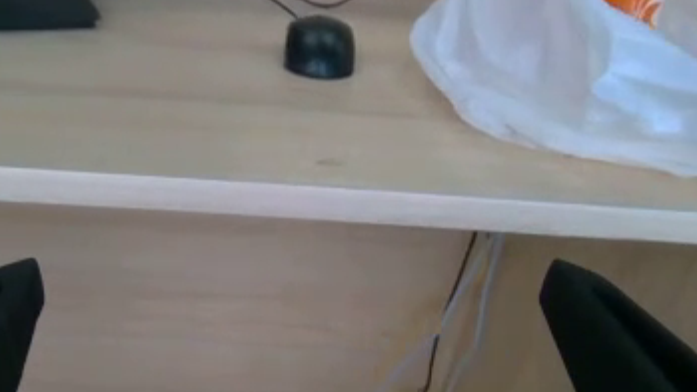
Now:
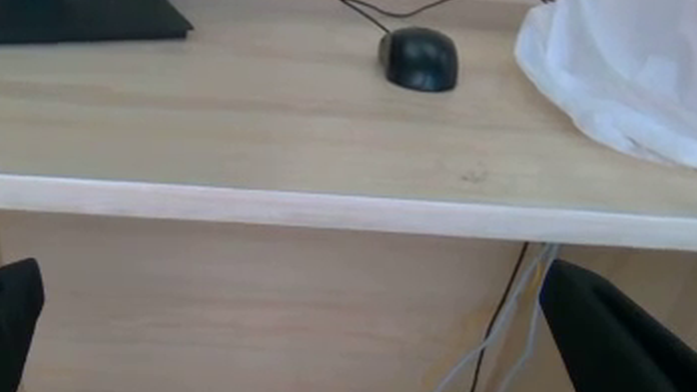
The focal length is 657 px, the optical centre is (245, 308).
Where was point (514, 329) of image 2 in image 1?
[463, 322]
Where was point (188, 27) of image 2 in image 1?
[96, 16]
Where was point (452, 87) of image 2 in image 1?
[348, 74]
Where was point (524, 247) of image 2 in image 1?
[466, 239]
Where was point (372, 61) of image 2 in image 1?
[276, 49]
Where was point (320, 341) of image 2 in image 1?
[272, 333]
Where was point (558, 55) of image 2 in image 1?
[446, 42]
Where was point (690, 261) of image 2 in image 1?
[613, 252]
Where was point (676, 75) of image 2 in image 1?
[539, 60]
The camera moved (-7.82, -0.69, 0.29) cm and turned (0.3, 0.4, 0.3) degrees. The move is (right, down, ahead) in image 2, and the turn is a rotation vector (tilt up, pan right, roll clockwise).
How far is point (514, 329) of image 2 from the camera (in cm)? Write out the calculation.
Same point in image 1: (463, 322)
Lens distortion: small
Without the rotation = (463, 322) rotated by (-0.3, -0.4, -0.3) degrees = (458, 324)
Shift in x = 458 − 514 = -56 px
Pixels from centre = 458 − 245 = 213 px
Depth = (focal length × move right − pixels from centre × move ahead) ÷ shift = (657 × (-7.82) − 213 × 0.29) ÷ (-56) = (-5137.74 − 61.77) ÷ (-56) = -5199.51 ÷ (-56) = 92.8 cm
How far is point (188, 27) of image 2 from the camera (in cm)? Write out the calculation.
Same point in image 1: (96, 16)
Lens distortion: small
Without the rotation = (96, 16) rotated by (-0.3, -0.4, -0.3) degrees = (90, 20)
Shift in x = 90 − 188 = -98 px
Pixels from centre = 90 − 245 = -155 px
Depth = (focal length × move right − pixels from centre × move ahead) ÷ shift = (657 × (-7.82) − (-155) × 0.29) ÷ (-98) = (-5137.74 − (-44.95)) ÷ (-98) = -5092.79 ÷ (-98) = 52.0 cm
